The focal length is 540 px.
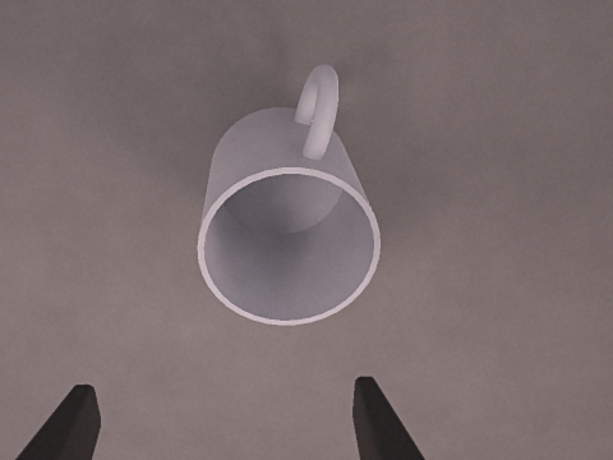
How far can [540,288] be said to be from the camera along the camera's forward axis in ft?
1.31

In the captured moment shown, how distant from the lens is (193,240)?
0.35 meters

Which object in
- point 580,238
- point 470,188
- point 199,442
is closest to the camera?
point 470,188

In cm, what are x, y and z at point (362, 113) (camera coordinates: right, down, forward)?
(3.3, -7.0, 32.2)

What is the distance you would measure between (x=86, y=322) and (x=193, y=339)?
0.08 metres

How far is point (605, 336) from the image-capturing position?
42.6cm

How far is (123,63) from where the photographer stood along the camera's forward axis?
29.5 centimetres

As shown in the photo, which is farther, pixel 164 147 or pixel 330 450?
pixel 330 450

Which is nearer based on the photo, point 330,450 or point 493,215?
point 493,215

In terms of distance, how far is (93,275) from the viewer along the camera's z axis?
35.9cm

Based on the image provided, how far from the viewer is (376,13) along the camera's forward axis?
29.6 cm

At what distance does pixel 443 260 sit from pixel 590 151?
11.3 centimetres

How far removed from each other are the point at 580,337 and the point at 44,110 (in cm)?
41.1

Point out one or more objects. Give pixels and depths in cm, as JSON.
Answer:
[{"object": "mug", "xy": [287, 219], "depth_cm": 34.7}]

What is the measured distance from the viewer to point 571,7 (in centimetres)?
30.5

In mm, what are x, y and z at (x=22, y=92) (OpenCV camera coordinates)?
(-162, -78, 297)

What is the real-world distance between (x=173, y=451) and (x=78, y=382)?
0.10 meters

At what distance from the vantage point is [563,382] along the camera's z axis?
0.45 m
